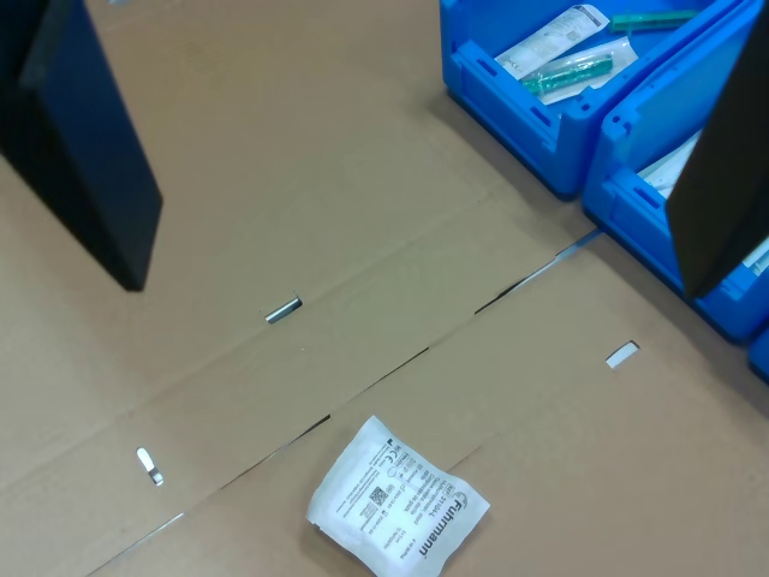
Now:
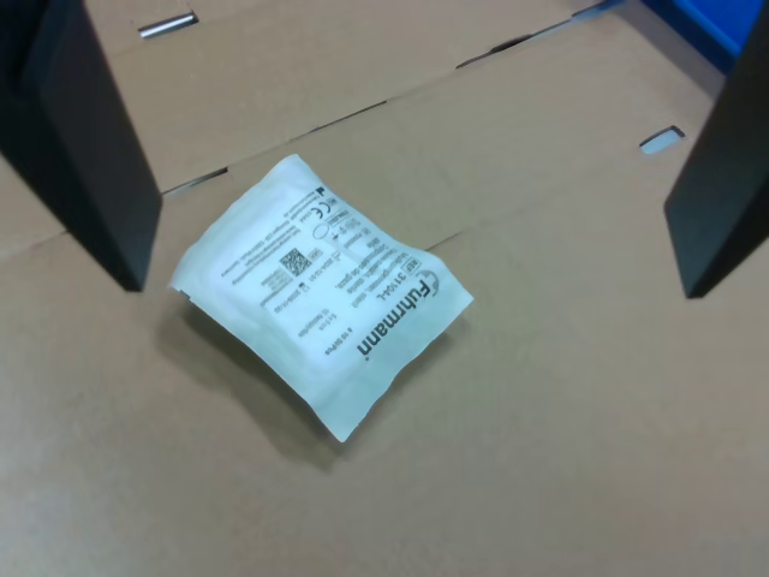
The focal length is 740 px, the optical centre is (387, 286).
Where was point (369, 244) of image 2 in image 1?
[422, 477]
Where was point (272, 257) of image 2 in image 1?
[364, 495]
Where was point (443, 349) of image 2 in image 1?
[476, 533]
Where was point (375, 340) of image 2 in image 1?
[429, 545]
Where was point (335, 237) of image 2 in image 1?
[401, 475]
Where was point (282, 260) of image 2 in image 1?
[371, 495]
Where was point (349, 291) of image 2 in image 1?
[411, 513]
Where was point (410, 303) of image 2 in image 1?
[449, 516]
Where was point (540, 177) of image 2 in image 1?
[535, 394]
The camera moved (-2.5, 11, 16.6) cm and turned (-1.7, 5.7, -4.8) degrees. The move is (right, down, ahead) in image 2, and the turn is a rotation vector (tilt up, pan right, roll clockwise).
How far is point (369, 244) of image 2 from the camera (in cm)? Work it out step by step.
In image 1: (422, 477)
Lens distortion: small
Without the rotation = (422, 477) rotated by (1.7, -5.7, 4.8) degrees = (333, 453)
Parallax in y = 453 - 244 = 209 px
Pixels from centre = 453 - 286 = 167 px
Depth = (focal length × move down - pixels from centre × move ahead) / parallax = (740 × 11 - 167 × 16.6) / 209 = (8140 - 2772.2) / 209 = 5367.8 / 209 = 25.7 cm
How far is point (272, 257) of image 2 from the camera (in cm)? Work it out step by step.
In image 1: (364, 495)
Lens distortion: small
Without the rotation = (364, 495) rotated by (1.7, -5.7, 4.8) degrees = (274, 468)
Parallax in y = 468 - 257 = 211 px
Pixels from centre = 468 - 286 = 182 px
Depth = (focal length × move down - pixels from centre × move ahead) / parallax = (740 × 11 - 182 × 16.6) / 211 = (8140 - 3021.2) / 211 = 5118.8 / 211 = 24.3 cm
